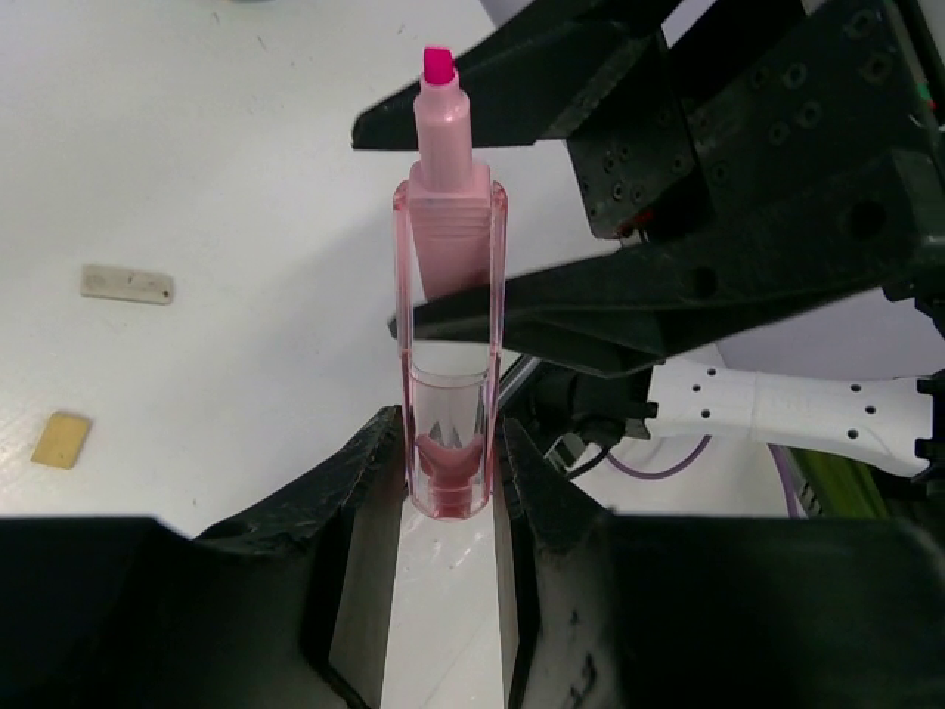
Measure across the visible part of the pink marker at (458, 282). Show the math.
True span ≈ 2.5 cm
Edges: (397, 282), (502, 282)
Span in the image = 502 − 397 = 105 px
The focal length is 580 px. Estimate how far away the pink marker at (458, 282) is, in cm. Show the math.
Distance = focal length × true span / span in the image = 580 × 2.5 / 105 = 13.8 cm
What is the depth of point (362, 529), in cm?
9.1
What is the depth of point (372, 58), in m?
0.548
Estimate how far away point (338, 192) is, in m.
0.512
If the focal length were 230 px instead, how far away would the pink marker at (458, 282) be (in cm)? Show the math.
Distance = focal length × true span / span in the image = 230 × 2.5 / 105 = 5.5 cm
